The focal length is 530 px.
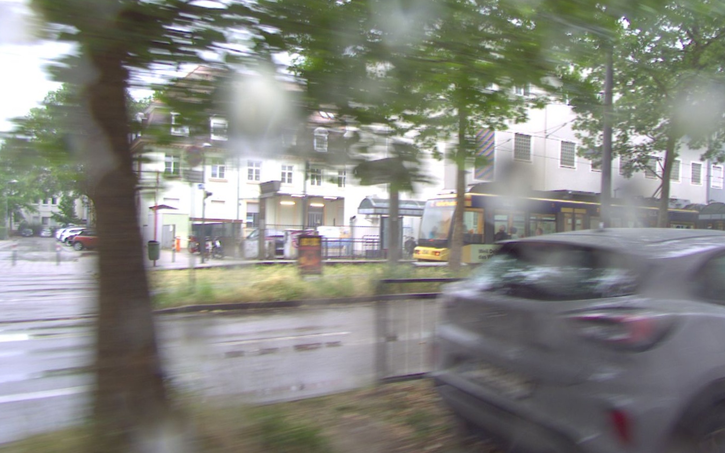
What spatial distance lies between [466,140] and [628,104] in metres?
25.5

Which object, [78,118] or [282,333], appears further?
[282,333]

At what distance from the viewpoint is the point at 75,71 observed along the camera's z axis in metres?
2.62

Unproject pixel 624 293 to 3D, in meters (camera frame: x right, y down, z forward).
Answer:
(1.33, 0.33, 2.69)

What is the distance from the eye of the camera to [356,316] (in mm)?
11572

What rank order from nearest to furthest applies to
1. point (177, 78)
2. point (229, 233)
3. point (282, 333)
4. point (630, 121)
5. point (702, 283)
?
point (702, 283), point (177, 78), point (282, 333), point (630, 121), point (229, 233)

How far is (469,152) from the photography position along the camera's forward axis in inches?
1147

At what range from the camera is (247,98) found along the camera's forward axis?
4071mm

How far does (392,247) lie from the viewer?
14108 mm

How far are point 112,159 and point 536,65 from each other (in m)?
2.08

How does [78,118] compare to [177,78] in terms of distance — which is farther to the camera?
[177,78]

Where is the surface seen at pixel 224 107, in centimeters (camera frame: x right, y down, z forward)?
(-99, -82, 379)

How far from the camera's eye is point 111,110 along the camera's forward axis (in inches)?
107

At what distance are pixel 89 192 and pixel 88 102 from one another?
45 centimetres

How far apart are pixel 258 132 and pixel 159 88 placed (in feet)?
3.25

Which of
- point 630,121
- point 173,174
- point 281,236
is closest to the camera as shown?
point 173,174

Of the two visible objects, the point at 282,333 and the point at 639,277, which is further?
the point at 282,333

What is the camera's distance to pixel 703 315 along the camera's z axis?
2657 mm

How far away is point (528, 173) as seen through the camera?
3157 centimetres

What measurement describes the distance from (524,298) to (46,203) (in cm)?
265

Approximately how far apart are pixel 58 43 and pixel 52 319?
7.44 metres

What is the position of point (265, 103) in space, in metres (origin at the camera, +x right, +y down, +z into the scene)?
(-0.75, -0.91, 4.08)

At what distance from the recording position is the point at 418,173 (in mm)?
29790
